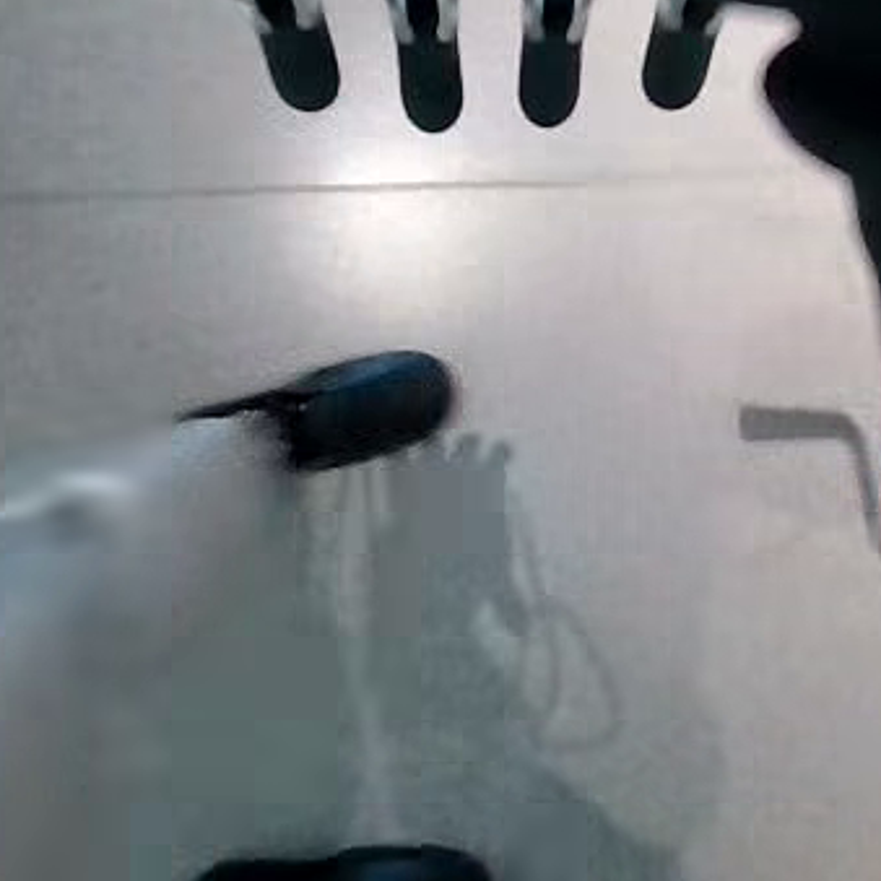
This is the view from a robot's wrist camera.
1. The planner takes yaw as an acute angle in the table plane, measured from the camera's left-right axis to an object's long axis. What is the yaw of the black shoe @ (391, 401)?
14°.
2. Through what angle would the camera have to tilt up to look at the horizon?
89°.
